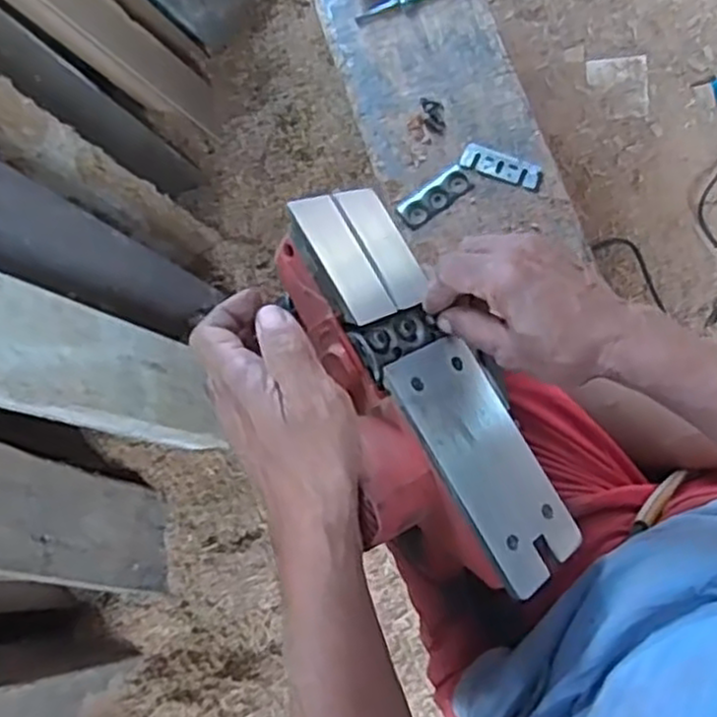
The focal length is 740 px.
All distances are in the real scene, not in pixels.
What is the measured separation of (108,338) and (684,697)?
0.750 metres

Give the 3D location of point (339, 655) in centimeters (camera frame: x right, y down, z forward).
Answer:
(-0.5, 15.2, 39.8)

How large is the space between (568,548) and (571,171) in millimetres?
1053

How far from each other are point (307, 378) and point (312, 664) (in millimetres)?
145

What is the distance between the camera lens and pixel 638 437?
0.588 m

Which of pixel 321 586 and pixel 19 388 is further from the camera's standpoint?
pixel 19 388

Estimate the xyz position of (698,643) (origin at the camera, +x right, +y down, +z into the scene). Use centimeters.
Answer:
(19.0, 15.9, 38.9)

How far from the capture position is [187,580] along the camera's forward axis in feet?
3.430

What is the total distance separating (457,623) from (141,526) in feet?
1.909

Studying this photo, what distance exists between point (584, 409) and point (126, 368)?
577 millimetres

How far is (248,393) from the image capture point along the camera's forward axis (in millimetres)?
412

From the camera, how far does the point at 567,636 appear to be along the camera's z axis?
0.491 metres

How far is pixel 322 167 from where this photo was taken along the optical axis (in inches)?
50.34

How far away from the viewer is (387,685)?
0.425 metres

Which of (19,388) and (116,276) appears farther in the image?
(116,276)

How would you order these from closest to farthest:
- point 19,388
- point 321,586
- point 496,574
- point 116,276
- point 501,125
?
point 321,586 → point 496,574 → point 501,125 → point 19,388 → point 116,276

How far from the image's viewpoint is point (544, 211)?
713 mm

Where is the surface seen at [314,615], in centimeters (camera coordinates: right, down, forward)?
(-1.7, 13.0, 39.7)

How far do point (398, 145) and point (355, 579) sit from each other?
491mm

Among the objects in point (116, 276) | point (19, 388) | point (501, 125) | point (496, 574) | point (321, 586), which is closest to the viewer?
point (321, 586)

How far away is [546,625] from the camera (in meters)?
0.505

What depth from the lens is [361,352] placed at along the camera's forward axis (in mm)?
465
